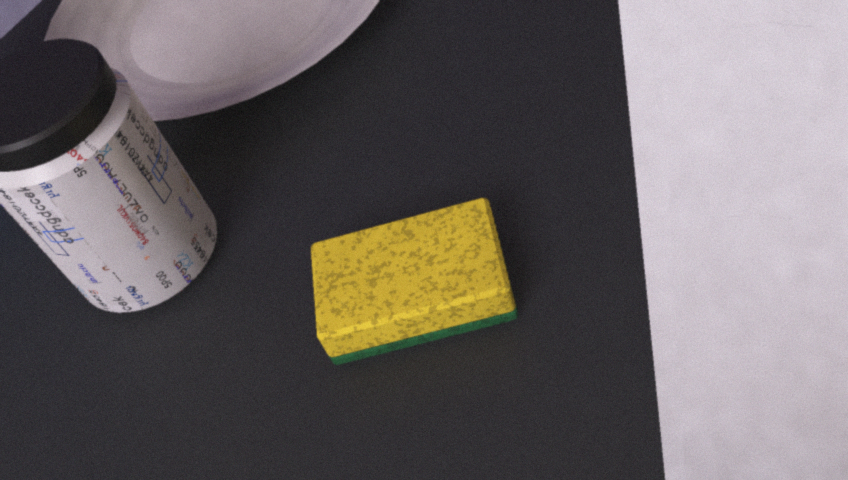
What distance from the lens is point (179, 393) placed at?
43.9cm

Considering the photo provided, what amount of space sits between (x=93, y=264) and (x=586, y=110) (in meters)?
0.261

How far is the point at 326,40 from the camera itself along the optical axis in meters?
0.556

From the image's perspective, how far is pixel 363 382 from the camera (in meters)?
0.418

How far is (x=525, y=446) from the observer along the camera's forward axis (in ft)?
1.244

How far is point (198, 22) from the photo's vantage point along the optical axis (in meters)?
0.623

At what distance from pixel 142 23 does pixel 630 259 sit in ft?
1.291

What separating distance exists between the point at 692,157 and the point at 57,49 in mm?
320

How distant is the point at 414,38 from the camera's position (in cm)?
56.3

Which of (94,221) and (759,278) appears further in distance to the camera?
(94,221)

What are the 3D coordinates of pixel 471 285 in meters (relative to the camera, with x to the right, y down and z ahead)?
(0.021, 0.020, 0.406)

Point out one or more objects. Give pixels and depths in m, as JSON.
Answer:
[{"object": "sponge", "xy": [410, 282], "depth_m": 0.415}]

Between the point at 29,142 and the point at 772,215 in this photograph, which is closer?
the point at 772,215

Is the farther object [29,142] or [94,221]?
[94,221]

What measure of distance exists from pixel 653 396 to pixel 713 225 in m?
0.170

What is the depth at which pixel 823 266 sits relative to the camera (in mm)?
230

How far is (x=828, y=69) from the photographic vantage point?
0.598 feet

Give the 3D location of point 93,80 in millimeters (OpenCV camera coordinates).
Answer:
(-143, -69, 400)
